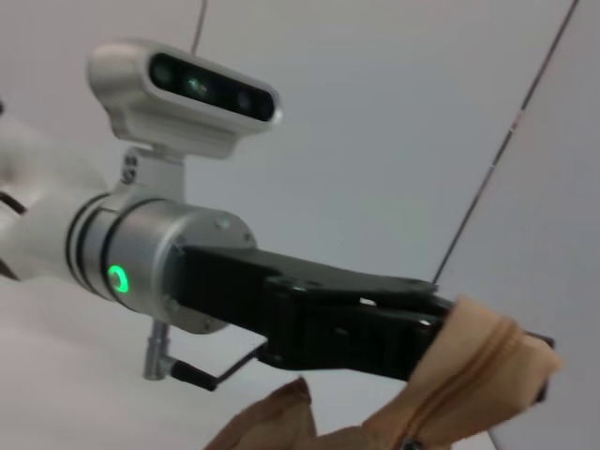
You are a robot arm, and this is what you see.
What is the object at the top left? It is a white camera unit with several lenses behind a dark front panel.
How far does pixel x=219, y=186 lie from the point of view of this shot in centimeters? 73.0 centimeters
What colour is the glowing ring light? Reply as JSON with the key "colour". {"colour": "green"}
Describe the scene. A white and silver robot arm with a camera mounted on top reaches in from the left. Its black gripper is holding a piece of tan fabric. The background is a plain, pale grey surface with thin dark lines.
